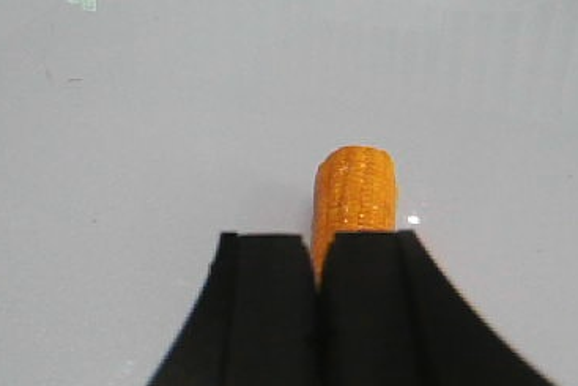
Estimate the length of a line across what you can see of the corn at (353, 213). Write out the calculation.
Real span ~ 3.9 cm
Edges: (314, 213), (394, 213)
Span in pixels = 394 - 314 = 80 px
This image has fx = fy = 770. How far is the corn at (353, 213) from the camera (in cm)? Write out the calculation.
Distance from the camera = focal length * real span / span in pixels = 770 * 3.9 / 80 = 37.5 cm
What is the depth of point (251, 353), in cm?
9.0
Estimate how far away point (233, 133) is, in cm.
51.2
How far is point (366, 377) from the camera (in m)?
0.088
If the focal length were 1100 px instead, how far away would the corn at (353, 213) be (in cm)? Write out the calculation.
Distance from the camera = focal length * real span / span in pixels = 1100 * 3.9 / 80 = 53.6 cm
